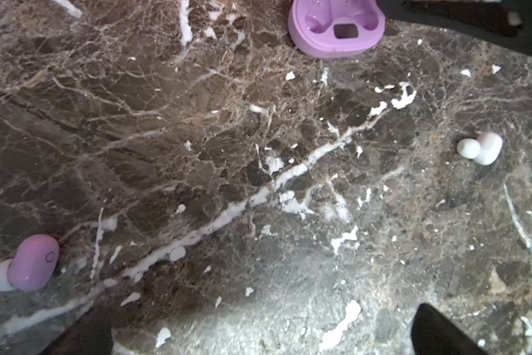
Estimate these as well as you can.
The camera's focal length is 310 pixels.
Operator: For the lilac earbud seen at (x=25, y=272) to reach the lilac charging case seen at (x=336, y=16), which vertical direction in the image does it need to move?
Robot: up
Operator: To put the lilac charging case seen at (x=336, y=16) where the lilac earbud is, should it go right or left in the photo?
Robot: left
